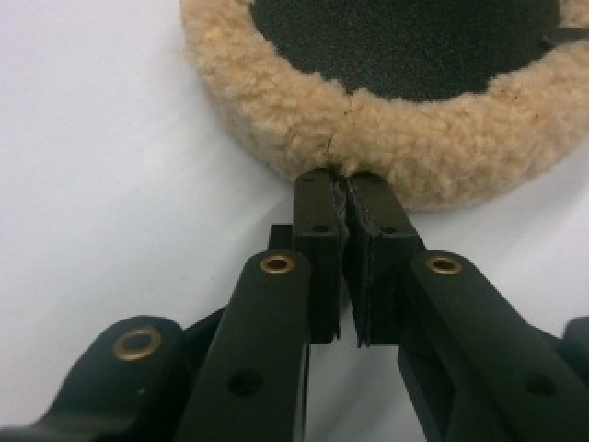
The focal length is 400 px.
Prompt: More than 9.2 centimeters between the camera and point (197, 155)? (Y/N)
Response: Y

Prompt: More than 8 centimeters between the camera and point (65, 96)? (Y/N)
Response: Y

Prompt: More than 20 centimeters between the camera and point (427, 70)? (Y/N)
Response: N

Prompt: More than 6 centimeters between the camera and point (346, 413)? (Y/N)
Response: Y

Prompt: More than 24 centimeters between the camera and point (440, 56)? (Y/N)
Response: N

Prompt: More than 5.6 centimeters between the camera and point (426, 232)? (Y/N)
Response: Y

